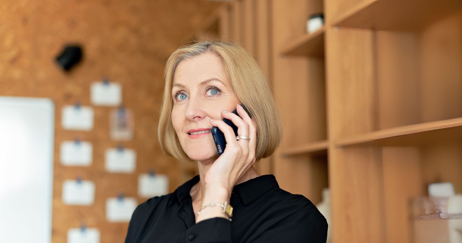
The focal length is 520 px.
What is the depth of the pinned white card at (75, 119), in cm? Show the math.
Opposite edges: (61, 118), (94, 118)
Real size: about 24.0 cm
Size in pixels = 94 - 61 = 33 px
Depth = focal length * real size / size in pixels = 520 * 24.0 / 33 = 378.2 cm
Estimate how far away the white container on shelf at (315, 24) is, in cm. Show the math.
Opposite edges: (314, 14), (314, 32)
Real size: about 8.3 cm
Size in pixels = 32 - 14 = 18 px
Depth = focal length * real size / size in pixels = 520 * 8.3 / 18 = 239.8 cm
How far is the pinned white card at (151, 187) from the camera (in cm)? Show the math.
Opposite edges: (137, 185), (168, 185)
Real size: about 23.9 cm
Size in pixels = 168 - 137 = 31 px
Depth = focal length * real size / size in pixels = 520 * 23.9 / 31 = 400.9 cm
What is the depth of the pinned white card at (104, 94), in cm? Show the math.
Opposite edges: (90, 94), (122, 94)
Real size: about 24.0 cm
Size in pixels = 122 - 90 = 32 px
Depth = focal length * real size / size in pixels = 520 * 24.0 / 32 = 390.0 cm
